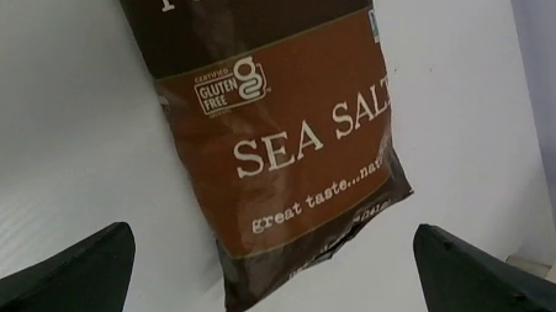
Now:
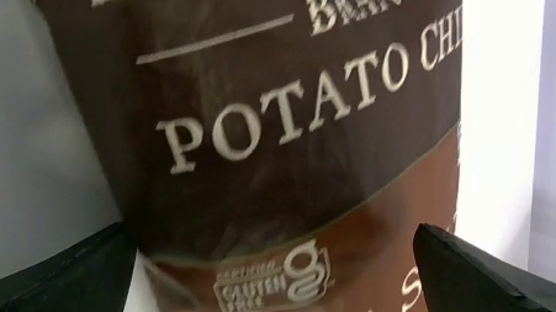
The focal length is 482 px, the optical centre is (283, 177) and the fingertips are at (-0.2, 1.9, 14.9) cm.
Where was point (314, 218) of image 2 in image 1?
[250, 42]
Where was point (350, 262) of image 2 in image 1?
[281, 78]
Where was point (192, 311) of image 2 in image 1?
[188, 116]
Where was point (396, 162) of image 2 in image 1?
[308, 16]
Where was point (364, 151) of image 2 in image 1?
[280, 4]
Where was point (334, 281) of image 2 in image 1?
[270, 89]
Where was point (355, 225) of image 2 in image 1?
[281, 53]
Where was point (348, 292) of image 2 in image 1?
[282, 100]
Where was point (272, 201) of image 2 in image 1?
[220, 28]
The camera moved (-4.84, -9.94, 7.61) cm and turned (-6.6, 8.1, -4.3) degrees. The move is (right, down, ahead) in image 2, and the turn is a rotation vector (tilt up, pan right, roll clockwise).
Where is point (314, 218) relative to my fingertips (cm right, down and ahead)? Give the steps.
In image 1: (250, 42)
Lens distortion: small
With the camera's turn undone = (250, 42) rotated by (6.6, -8.1, 4.3) degrees = (191, -28)
Disparity in y = -28 - 218 = -246 px
Pixels from centre = -28 - 177 = -205 px
Depth = (focal length × move down - pixels from centre × move ahead) / disparity = (482 × (-9.94) - (-205) × 7.61) / (-246) = (-4791.08 - (-1560.05)) / (-246) = -3231.03 / (-246) = 13.1 cm
Right of the camera = (x - centre x) × depth / focal length = (314 - 283) × 13.1 / 482 = 0.8 cm
Down from the camera = (y - centre y) × depth / focal length = (218 - 177) × 13.1 / 482 = 1.1 cm
Offset = (right, down, depth) - fingertips = (0.8, 1.1, 13.1) - (-0.2, 1.9, 14.9) = (1.0, -0.8, -1.8) cm
Is that point where the fingertips would close? no
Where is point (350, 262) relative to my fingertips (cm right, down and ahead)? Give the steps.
In image 1: (281, 78)
Lens distortion: small
With the camera's turn undone = (281, 78) rotated by (6.6, -8.1, 4.3) degrees = (221, 15)
Disparity in y = 15 - 262 = -247 px
Pixels from centre = 15 - 177 = -162 px
Depth = (focal length × move down - pixels from centre × move ahead) / disparity = (482 × (-9.94) - (-162) × 7.61) / (-247) = (-4791.08 - (-1232.82)) / (-247) = -3558.26 / (-247) = 14.4 cm
Right of the camera = (x - centre x) × depth / focal length = (350 - 283) × 14.4 / 482 = 2.0 cm
Down from the camera = (y - centre y) × depth / focal length = (262 - 177) × 14.4 / 482 = 2.5 cm
Offset = (right, down, depth) - fingertips = (2.0, 2.5, 14.4) - (-0.2, 1.9, 14.9) = (2.2, 0.6, -0.5) cm
Is that point where the fingertips would close? maybe
